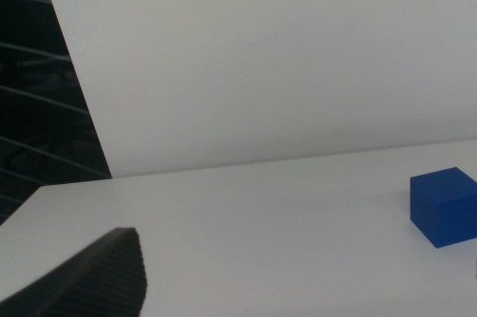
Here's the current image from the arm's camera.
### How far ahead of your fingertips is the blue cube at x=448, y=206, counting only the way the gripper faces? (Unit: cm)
23.7

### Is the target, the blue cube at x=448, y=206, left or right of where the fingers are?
right

